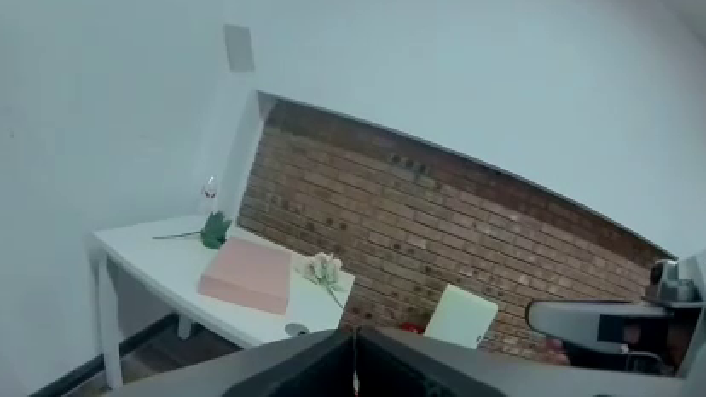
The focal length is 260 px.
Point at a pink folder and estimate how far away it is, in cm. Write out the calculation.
Location: (248, 273)
Edge pixels: (210, 264), (288, 283)
Apparent size = sqrt((288 - 210)^2 + (283 - 264)^2) = 80 px
True size ≈ 23.1 cm
Depth = focal length * true size / apparent size = 260 * 23.1 / 80 = 75.1 cm
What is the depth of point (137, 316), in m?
1.002
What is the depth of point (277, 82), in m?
1.158
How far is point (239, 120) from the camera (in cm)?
115.3
